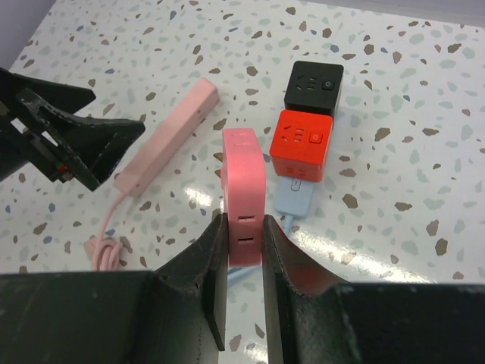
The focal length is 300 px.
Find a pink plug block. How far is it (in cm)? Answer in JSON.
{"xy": [244, 171], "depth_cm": 12.5}
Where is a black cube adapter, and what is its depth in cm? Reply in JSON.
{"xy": [312, 85], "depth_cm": 34.2}
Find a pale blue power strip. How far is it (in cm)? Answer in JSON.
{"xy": [295, 199], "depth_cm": 36.7}
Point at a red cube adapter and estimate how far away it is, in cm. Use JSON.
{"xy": [303, 145], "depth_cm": 32.1}
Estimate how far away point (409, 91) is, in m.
0.405
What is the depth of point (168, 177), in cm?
44.4
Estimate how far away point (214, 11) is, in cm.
52.4
